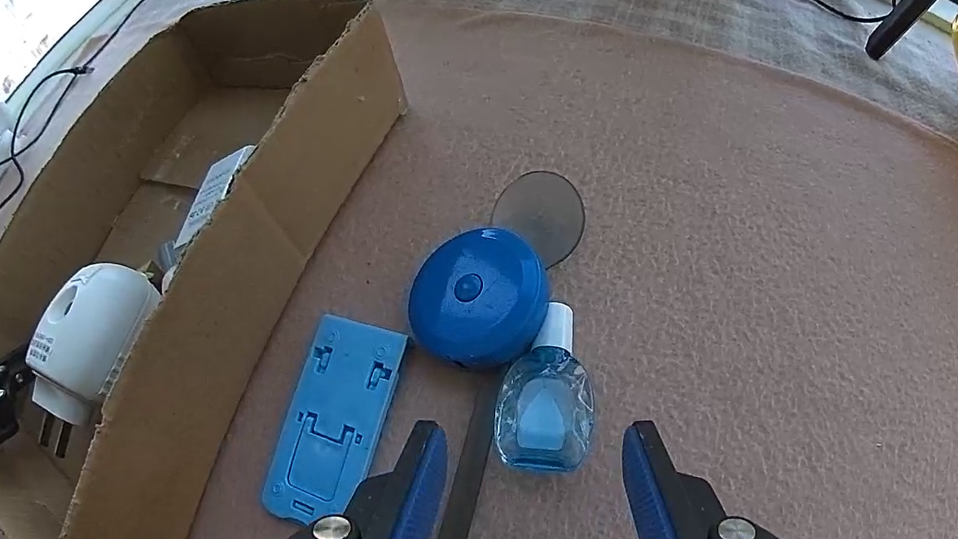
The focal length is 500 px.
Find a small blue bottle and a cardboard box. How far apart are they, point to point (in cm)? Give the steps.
Small blue bottle: at (546, 398), depth ≈ 15.2 cm
Cardboard box: at (193, 354), depth ≈ 13.6 cm
Gap across the image ≈ 11.5 cm
Depth gap = 15.2 − 13.6 = 1.6 cm
Straight-line distance = √(gap across the image² + depth gap²) = √(11.5² + 1.6²) = 11.6 cm
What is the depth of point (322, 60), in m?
0.16
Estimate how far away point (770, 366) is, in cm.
16.6
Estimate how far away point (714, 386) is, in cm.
16.5
